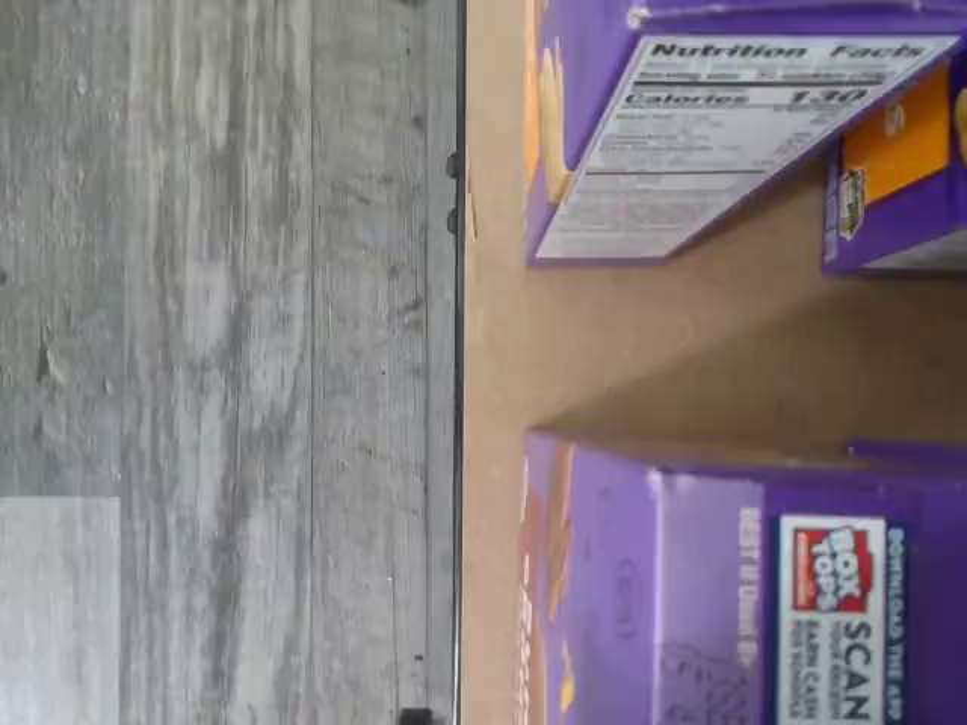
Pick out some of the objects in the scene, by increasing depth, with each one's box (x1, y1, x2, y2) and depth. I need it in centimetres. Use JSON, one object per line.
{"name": "purple cardboard box", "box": [515, 433, 967, 725], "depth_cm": 11.0}
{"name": "purple cardboard box", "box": [524, 0, 967, 264], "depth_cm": 15.1}
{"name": "purple cardboard box", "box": [823, 53, 967, 273], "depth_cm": 25.7}

